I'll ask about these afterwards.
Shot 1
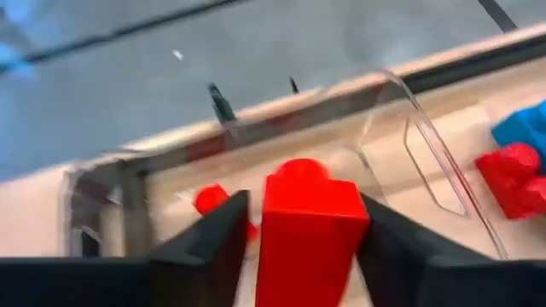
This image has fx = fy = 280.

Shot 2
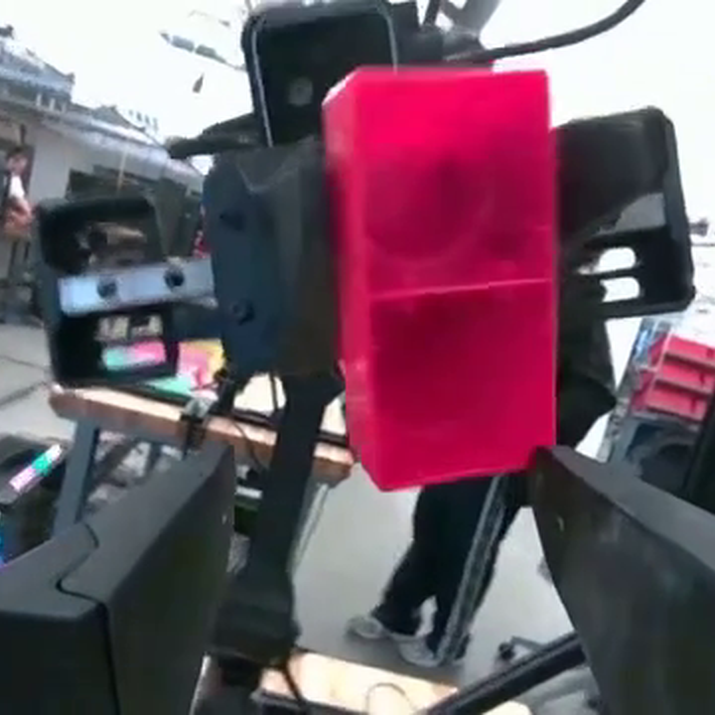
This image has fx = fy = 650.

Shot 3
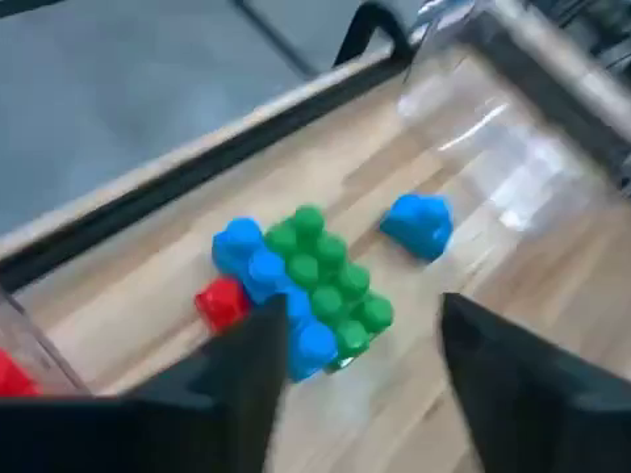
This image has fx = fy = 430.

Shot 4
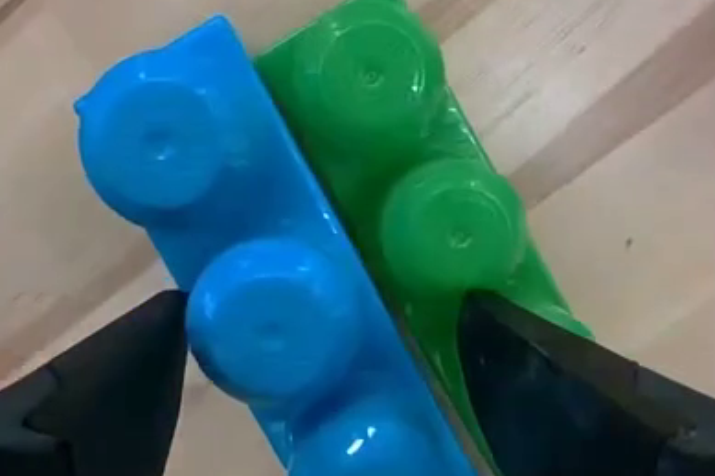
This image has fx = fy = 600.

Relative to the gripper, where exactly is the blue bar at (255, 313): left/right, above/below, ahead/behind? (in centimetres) Left by 1 centimeter, up by 2 centimeters and back by 3 centimeters.
